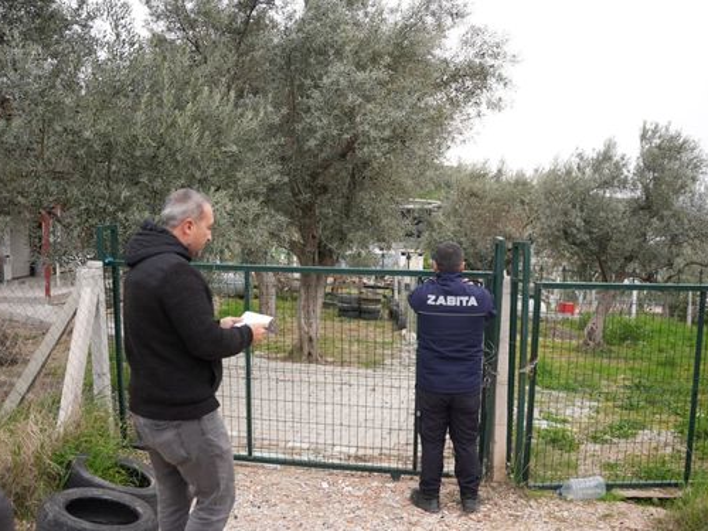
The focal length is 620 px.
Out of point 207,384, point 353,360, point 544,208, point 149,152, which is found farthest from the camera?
point 544,208

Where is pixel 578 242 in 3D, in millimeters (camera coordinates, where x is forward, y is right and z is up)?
(17236, 6303, 637)

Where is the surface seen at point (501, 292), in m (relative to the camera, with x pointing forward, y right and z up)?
(4.77, 1.15, -0.21)

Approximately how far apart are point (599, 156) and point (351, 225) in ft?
29.2

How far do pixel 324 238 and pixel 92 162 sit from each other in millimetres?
5554

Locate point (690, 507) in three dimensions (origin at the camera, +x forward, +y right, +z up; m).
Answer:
(4.16, 2.29, -1.65)

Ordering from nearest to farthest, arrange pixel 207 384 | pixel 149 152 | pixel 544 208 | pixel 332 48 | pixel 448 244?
pixel 207 384 → pixel 448 244 → pixel 149 152 → pixel 332 48 → pixel 544 208

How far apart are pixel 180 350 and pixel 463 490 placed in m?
2.72

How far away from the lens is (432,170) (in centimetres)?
1252

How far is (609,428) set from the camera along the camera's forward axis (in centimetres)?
750

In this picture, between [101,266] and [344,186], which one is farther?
[344,186]

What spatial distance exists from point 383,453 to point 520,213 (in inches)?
1012

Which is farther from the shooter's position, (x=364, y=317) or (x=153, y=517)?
(x=364, y=317)

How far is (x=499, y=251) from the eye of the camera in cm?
477

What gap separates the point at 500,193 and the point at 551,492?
2648 cm

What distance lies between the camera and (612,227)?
54.4ft

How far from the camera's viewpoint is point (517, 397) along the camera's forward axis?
490 centimetres

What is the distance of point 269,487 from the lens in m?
4.94

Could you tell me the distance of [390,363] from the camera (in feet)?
20.7

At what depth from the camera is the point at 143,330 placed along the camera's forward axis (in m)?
2.76

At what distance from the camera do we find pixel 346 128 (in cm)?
1039

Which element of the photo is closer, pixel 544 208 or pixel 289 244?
pixel 289 244

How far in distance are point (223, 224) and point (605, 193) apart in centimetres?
1271
